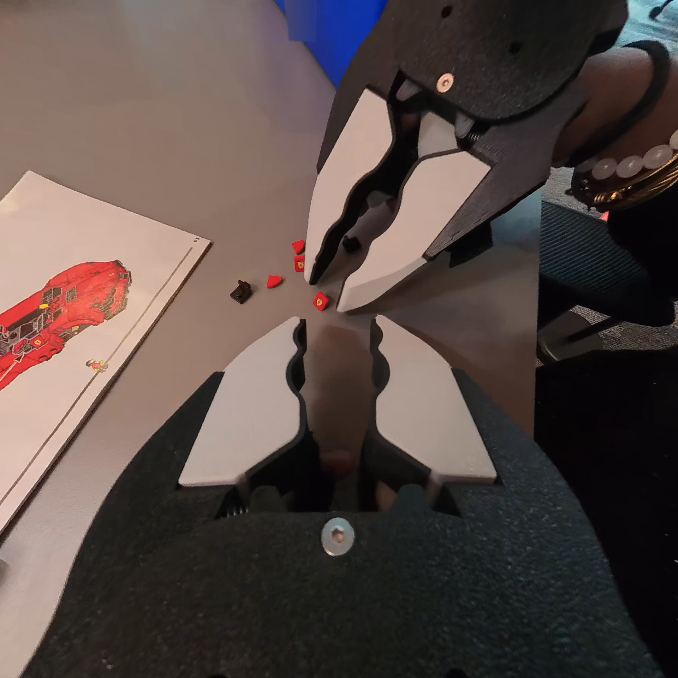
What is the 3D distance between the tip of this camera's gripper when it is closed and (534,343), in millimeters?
123

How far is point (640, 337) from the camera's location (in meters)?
1.061

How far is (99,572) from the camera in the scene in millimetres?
49

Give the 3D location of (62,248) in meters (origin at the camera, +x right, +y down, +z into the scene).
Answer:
(-0.165, -0.054, 0.169)

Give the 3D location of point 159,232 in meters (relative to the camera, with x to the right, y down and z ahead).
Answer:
(-0.114, -0.068, 0.180)

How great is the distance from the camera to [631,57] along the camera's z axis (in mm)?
122

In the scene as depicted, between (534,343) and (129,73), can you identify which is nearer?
(534,343)

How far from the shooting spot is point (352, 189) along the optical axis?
138 mm

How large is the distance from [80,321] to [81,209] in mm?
82

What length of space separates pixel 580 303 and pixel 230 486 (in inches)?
12.06

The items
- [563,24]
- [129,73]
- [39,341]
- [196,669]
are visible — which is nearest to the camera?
[196,669]

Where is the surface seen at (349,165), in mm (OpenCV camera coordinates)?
(5, -83, 137)

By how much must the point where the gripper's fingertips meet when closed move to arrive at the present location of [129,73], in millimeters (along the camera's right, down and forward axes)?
(-174, -212, 92)

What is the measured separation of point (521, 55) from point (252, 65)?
0.848 ft

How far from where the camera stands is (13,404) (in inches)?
5.33

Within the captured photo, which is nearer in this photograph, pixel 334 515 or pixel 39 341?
pixel 334 515

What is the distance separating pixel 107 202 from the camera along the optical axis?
0.608 feet

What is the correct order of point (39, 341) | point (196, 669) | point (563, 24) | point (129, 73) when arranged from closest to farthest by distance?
point (196, 669), point (563, 24), point (39, 341), point (129, 73)

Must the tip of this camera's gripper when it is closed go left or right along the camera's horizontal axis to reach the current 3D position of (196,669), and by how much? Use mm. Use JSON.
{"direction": "left", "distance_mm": 18}

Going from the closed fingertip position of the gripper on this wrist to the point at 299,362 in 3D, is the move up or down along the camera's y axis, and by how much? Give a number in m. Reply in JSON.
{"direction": "down", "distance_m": 0.017}

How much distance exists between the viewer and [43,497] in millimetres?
124

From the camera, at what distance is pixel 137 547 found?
52 millimetres

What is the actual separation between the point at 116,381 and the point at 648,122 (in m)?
0.290

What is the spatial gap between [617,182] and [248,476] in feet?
0.761

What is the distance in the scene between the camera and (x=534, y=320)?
180 millimetres

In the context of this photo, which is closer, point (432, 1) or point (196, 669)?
point (196, 669)

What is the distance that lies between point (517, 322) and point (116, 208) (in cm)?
26.7
